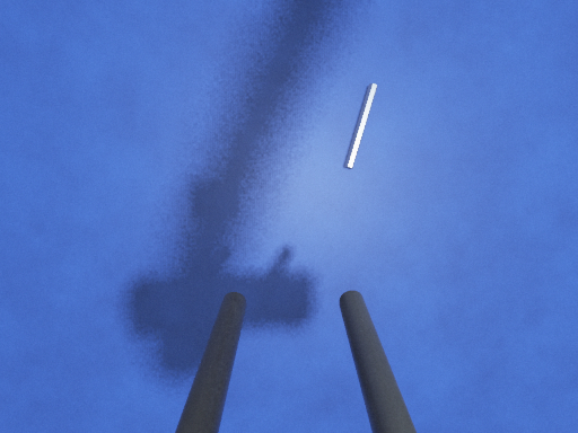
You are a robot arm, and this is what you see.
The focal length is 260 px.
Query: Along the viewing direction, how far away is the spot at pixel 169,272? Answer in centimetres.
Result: 22.4 centimetres
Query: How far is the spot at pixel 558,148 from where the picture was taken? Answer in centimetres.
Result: 23.4 centimetres
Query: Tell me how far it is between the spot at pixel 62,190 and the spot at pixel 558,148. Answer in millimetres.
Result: 437 millimetres
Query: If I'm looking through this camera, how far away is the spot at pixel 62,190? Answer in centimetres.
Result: 21.2 centimetres
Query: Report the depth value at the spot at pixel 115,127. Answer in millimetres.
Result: 210 millimetres
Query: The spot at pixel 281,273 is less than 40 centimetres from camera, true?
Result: yes
